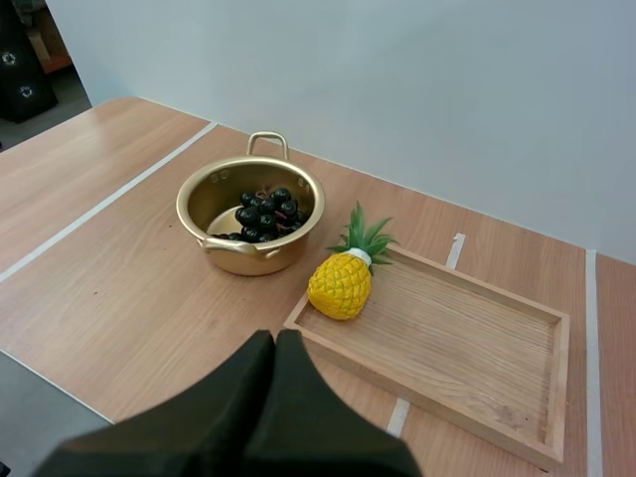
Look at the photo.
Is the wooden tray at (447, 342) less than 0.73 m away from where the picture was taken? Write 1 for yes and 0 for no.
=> 1
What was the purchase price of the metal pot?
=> The photo cannot show that.
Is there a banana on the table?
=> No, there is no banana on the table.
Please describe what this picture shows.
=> The picture shows a wooden table holding a gold-coloured pot with dark grapes inside and a toy pineapple resting on a wooden tray, with black gripper fingers visible in the foreground.
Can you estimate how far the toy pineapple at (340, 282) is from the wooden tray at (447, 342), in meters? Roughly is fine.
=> 0.13
